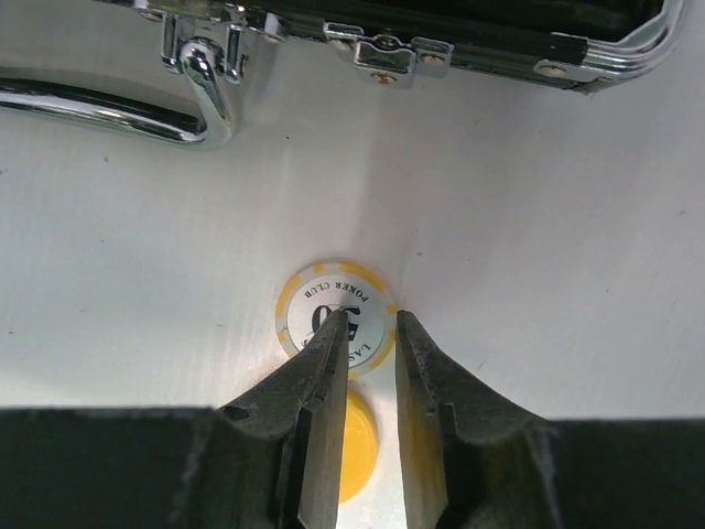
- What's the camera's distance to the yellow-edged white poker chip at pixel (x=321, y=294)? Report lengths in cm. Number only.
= 15.3
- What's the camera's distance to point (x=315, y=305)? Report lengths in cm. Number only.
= 15.4
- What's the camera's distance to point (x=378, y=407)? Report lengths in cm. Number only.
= 16.1
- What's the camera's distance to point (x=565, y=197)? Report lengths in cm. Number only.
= 13.8
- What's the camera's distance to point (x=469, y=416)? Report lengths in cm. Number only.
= 7.1
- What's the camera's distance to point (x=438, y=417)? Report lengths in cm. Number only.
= 7.0
